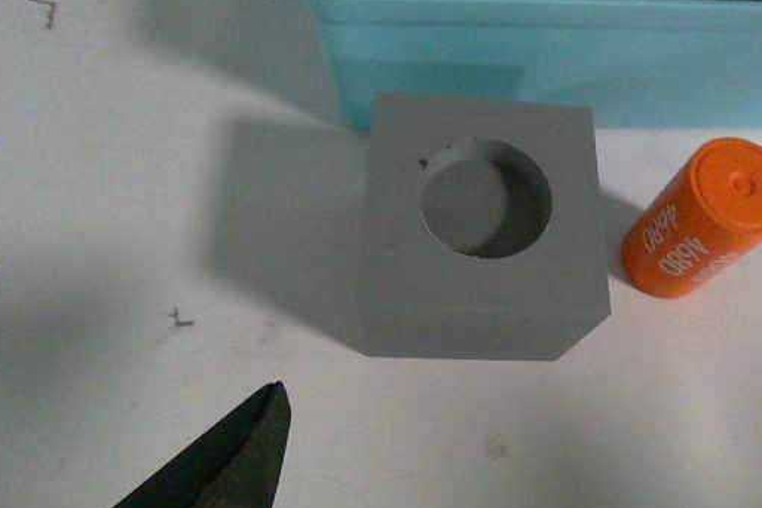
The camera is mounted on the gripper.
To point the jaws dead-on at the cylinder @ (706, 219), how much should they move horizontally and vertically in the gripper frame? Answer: Right 86 millimetres, down 31 millimetres.
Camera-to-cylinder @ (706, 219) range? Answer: 232 millimetres.
